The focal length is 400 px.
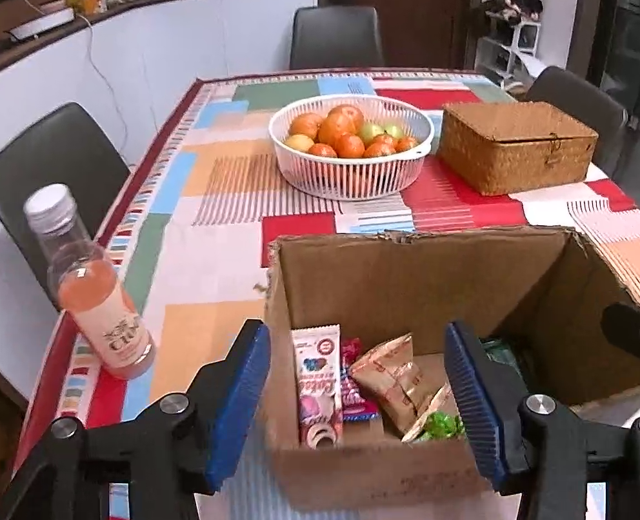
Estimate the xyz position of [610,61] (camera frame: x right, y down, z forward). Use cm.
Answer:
(137.3, -93.1, 134.1)

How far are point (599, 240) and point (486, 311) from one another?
30.9 cm

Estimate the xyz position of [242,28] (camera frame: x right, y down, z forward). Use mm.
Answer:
(-395, -1098, 1648)

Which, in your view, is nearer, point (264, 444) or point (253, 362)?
point (253, 362)

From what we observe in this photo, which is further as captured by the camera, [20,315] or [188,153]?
[20,315]

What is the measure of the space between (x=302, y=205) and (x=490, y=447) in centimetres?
50.3

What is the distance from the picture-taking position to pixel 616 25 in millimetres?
1215

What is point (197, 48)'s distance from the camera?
1.688 m

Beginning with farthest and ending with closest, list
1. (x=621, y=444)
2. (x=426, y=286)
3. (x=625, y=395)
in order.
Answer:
1. (x=426, y=286)
2. (x=625, y=395)
3. (x=621, y=444)

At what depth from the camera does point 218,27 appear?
1.631m

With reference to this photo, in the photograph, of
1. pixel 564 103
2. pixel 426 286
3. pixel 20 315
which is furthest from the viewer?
pixel 20 315

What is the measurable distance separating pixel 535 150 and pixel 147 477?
61.3cm

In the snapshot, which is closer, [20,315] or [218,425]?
[218,425]

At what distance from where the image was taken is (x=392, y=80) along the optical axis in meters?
0.987

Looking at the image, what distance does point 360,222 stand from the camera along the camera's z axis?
519mm

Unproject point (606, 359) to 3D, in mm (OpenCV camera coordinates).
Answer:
(204, 77, 226)

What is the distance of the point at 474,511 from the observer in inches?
9.81

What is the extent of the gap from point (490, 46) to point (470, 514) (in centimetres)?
236.6

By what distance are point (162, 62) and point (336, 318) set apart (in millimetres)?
1918

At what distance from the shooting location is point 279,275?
0.260 meters

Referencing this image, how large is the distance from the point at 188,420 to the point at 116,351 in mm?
301

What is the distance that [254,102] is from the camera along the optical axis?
88.4cm

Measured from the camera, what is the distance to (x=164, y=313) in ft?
1.370
